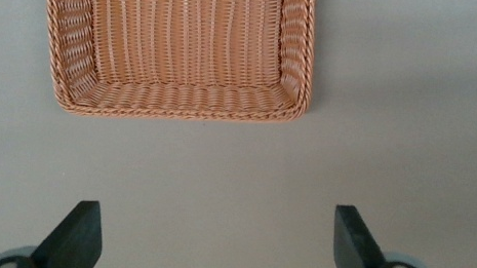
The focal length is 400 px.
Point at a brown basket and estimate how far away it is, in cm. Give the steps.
Pixel: (176, 23)
Opposite edges: (48, 20), (312, 26)
Size in pixels = √((312 - 48)² + (26 - 20)²) = 264 px
True size ≈ 34.5 cm
Depth = focal length · true size / size in pixels = 400 · 34.5 / 264 = 52.3 cm
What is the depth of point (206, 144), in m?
0.597
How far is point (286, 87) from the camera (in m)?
0.560
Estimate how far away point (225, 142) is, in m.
0.595
